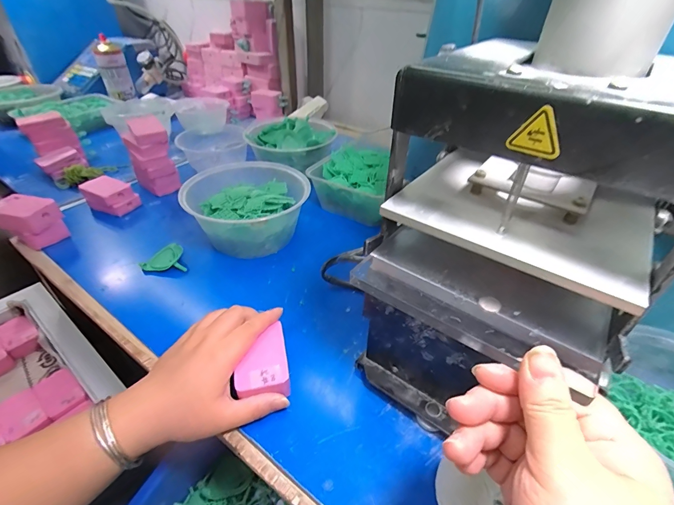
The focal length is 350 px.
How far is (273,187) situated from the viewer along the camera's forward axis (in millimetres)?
521

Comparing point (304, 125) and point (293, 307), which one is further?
point (304, 125)

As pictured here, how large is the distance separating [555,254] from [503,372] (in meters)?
0.065

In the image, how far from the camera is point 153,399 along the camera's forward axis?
27.5 centimetres

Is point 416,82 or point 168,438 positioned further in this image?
point 168,438

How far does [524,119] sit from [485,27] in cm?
18.0

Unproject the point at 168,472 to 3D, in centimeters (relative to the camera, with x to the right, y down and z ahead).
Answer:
(-16.2, 21.3, 33.6)

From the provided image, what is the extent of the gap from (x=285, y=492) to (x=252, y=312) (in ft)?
0.496

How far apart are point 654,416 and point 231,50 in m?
1.101

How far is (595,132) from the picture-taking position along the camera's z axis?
136 millimetres

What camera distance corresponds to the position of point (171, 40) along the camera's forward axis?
1151 millimetres

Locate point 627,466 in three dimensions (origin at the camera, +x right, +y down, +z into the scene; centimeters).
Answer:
(11.0, 8.1, 13.2)

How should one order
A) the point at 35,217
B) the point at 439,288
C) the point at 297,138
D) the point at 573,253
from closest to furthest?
the point at 573,253, the point at 439,288, the point at 35,217, the point at 297,138

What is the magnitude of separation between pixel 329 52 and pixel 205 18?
0.462 m

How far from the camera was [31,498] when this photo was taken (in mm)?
253

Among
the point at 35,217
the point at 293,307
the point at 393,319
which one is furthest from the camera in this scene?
the point at 35,217

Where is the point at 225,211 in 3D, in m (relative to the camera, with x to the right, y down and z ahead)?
(-0.149, -0.054, 0.465)

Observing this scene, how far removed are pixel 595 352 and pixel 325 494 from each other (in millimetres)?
203

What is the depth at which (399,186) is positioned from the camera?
0.225 metres

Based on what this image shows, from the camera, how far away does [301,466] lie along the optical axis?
0.269 metres

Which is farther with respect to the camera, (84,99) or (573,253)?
(84,99)

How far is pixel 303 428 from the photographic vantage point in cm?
29.1

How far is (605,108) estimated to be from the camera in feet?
0.432
